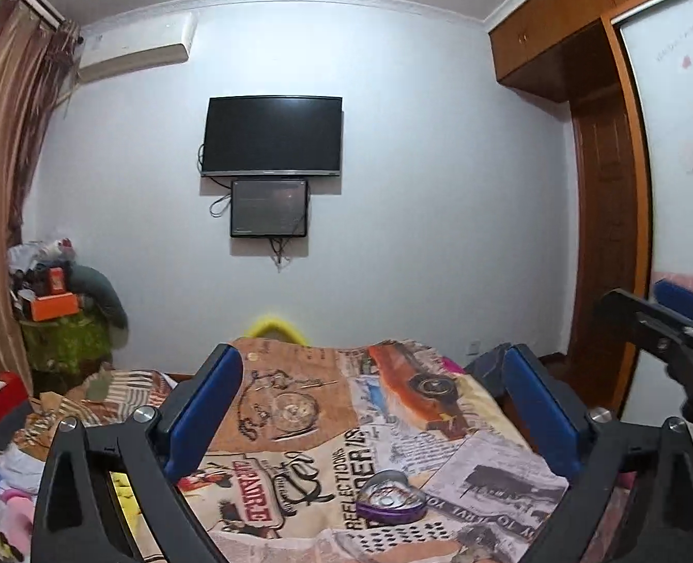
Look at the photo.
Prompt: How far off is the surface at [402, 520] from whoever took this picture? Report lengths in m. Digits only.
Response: 0.34

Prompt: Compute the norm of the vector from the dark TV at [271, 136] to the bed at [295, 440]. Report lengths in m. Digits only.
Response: 1.36

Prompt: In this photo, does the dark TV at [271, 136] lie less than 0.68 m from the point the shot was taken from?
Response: no

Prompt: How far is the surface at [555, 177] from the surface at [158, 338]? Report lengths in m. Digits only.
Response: 2.76

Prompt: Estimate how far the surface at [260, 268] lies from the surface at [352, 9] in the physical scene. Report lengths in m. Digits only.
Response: 1.68

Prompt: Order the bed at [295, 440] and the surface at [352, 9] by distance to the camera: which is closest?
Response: bed at [295, 440]

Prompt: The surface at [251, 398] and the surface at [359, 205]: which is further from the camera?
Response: surface at [359, 205]

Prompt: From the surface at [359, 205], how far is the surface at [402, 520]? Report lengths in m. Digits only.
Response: 1.49

